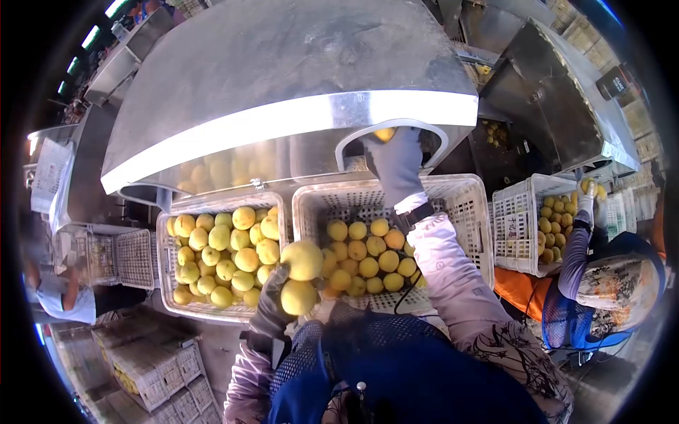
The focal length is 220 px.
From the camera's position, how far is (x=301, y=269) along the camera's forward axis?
1.119ft

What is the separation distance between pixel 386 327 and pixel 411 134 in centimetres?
31.8

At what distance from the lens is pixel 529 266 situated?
0.527m

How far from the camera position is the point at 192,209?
56.5 cm

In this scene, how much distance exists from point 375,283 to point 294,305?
0.427 m

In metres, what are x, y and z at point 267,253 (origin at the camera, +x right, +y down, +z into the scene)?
(-0.226, 0.099, 0.560)

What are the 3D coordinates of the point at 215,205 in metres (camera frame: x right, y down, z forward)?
(-0.394, -0.035, 0.552)

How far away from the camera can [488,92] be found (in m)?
0.793

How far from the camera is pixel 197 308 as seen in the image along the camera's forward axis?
556 millimetres

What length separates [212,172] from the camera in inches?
23.26

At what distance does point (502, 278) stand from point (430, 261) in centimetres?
57.8

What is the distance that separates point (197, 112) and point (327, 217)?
0.609 meters

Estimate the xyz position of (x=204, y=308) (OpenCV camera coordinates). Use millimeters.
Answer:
(-487, 305, 565)

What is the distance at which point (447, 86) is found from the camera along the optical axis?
9.65 inches

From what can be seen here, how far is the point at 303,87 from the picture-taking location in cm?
25.2

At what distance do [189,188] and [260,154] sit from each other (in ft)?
0.957

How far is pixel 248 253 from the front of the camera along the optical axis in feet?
1.906

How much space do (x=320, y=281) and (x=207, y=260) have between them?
1.434 ft
